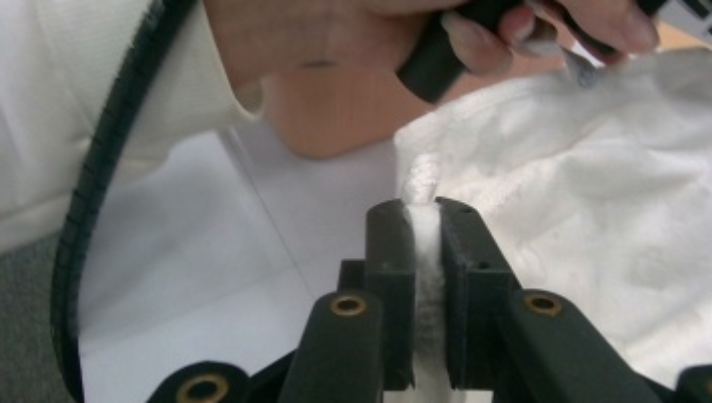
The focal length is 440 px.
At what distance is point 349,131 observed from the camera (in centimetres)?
28.1

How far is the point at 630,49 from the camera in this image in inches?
6.88

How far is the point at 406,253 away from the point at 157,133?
0.445ft

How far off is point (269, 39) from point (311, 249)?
0.374ft

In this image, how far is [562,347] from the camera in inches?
2.29

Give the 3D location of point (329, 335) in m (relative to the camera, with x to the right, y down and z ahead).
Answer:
(-0.004, 0.019, 0.063)

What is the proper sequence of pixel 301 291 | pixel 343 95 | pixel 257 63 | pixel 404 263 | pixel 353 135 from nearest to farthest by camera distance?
pixel 404 263 < pixel 257 63 < pixel 301 291 < pixel 343 95 < pixel 353 135

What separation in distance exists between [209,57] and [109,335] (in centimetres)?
14.2

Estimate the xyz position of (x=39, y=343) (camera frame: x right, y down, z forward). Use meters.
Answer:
(-0.625, 0.282, 0.882)

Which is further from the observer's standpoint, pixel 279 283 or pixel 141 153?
pixel 279 283

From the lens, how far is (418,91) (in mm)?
200

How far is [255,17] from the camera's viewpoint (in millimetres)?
168

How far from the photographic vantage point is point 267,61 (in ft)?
0.60

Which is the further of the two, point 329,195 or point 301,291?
point 329,195

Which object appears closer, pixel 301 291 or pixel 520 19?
pixel 520 19

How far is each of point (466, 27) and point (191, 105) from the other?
0.381 ft

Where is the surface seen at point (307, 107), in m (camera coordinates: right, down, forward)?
(-0.028, -0.055, 0.258)

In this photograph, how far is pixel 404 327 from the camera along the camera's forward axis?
0.252 feet

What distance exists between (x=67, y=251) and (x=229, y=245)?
0.277 feet

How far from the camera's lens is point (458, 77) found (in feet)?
0.65

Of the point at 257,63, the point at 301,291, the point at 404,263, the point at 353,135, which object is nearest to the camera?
the point at 404,263

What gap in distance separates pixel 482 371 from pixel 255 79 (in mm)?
154

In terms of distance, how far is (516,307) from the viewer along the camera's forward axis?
6.8cm
